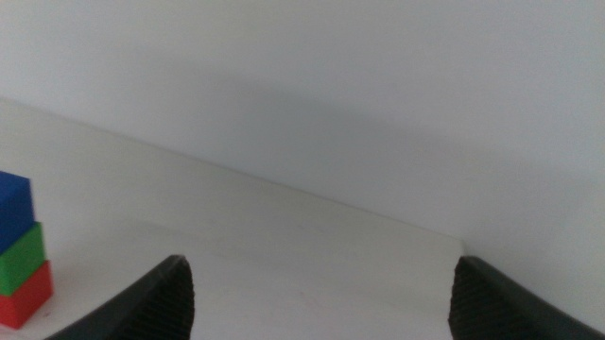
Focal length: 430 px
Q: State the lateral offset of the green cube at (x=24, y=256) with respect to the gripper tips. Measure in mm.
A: Around 261 mm left.
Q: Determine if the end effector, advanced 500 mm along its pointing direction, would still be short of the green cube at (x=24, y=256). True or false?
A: False
